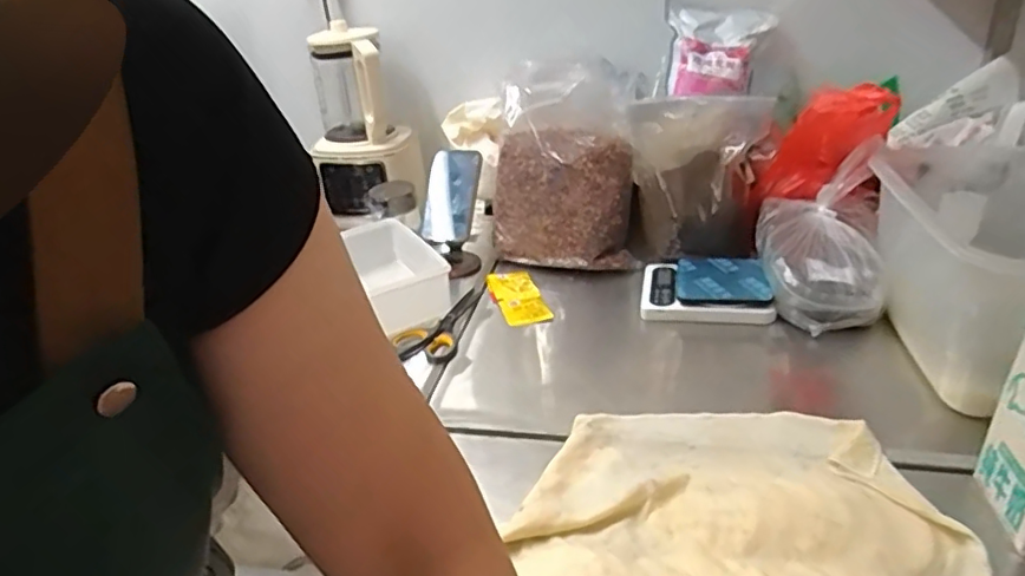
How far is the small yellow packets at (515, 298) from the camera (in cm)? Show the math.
Opposite edges: (487, 276), (553, 318)
Physical size ≈ 11.6 cm
Apparent size = √((553 − 487)² + (318 − 276)²) = 78 px
Focal length ≈ 670 px
Distance = focal length × physical size / apparent size = 670 × 11.6 / 78 = 99.6 cm
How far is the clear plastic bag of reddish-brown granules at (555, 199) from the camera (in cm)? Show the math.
Opposite edges: (493, 199), (631, 199)
Physical size ≈ 21.8 cm
Apparent size = 631 − 493 = 138 px
Distance = focal length × physical size / apparent size = 670 × 21.8 / 138 = 105.8 cm
